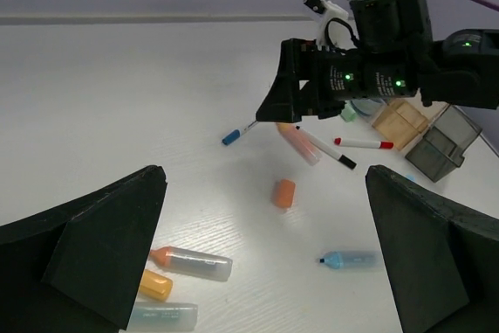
(1) Does the orange cap near <156, 286> come before or after the image centre in a left-to-right scan?
Solution: before
(2) Suppose the picture is mirrored left-to-right. Is the blue-and-white marker near <235, 134> then to the right or left of the orange cap near <156, 286>?
Solution: left
(3) In the OpenGL convention, where the camera looks down the negative z axis, which object has the more negative z value, the blue-and-white marker near <235, 134> or the orange cap near <156, 286>?
Solution: the blue-and-white marker
(4) Printing this photo line by line beginning at the top, would the orange cap near <156, 286> start printing earlier than the blue-and-white marker near <235, 134>?
Solution: no
(5) Is it correct to say that the blue-and-white marker near <235, 134> sits farther from the camera than the orange cap near <156, 286>?
Solution: yes
